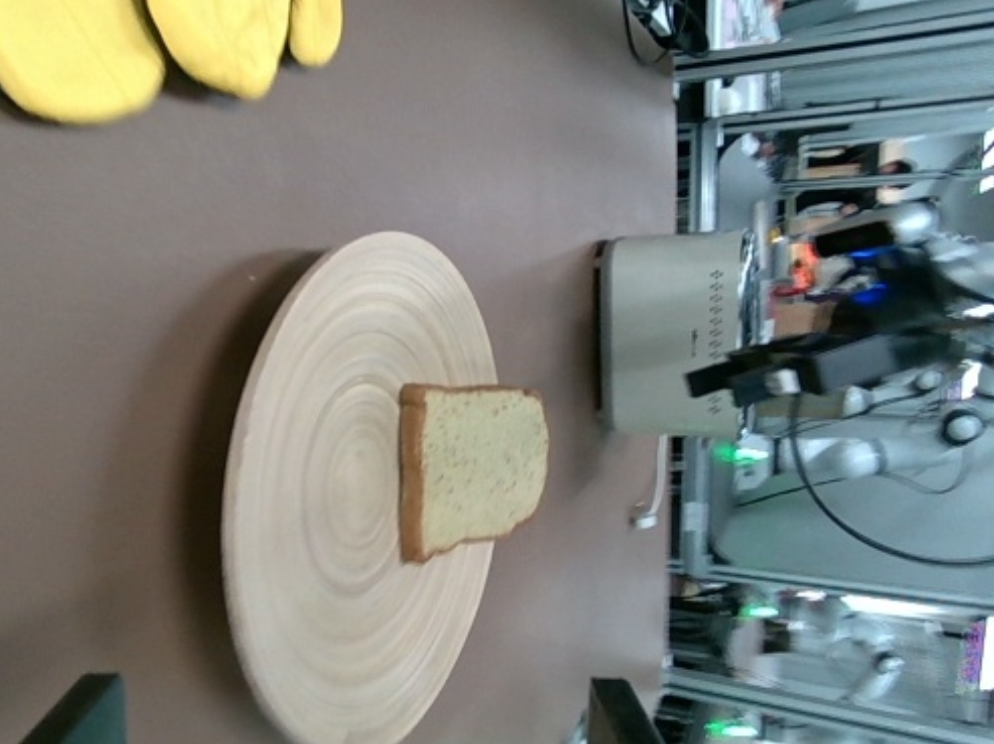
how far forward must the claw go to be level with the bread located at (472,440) 354mm
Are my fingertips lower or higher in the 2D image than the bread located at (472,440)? lower
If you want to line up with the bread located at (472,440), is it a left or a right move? right
